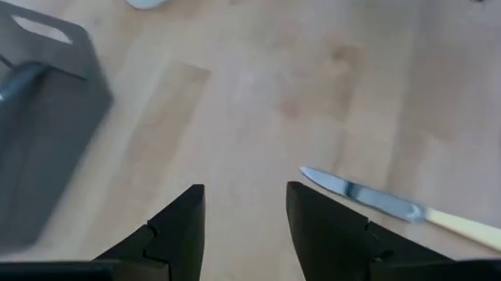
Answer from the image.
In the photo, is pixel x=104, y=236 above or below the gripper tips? below
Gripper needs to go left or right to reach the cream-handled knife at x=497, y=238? right
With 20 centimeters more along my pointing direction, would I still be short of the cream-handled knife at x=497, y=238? no
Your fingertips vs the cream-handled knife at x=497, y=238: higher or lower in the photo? higher
